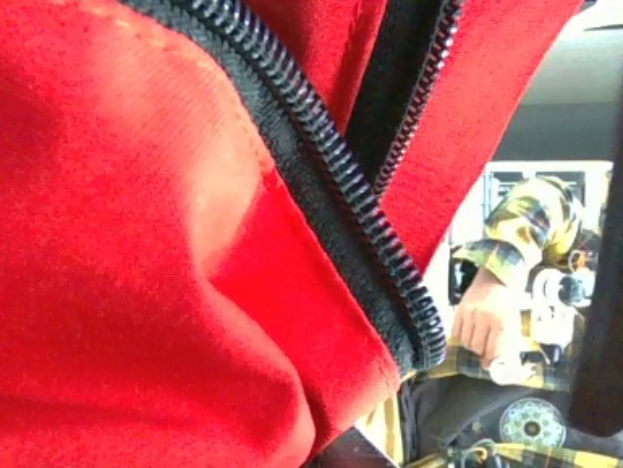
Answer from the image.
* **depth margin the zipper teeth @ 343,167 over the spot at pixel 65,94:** 21 mm
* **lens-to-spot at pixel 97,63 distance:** 70 mm
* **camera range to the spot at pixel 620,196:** 129 mm
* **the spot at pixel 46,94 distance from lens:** 70 mm
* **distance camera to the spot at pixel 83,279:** 75 mm
